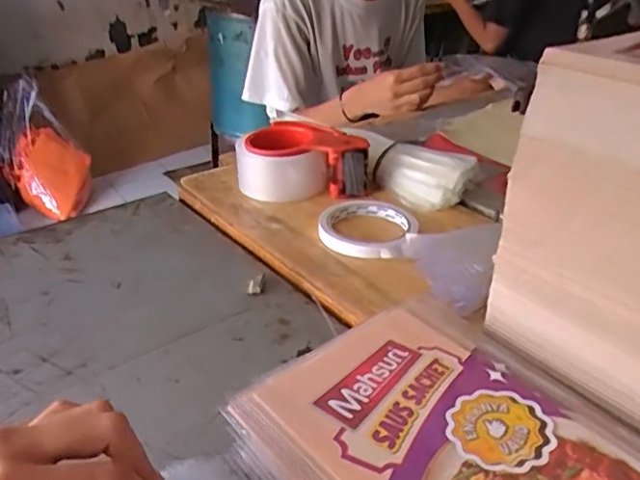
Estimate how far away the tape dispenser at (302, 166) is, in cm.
63.5
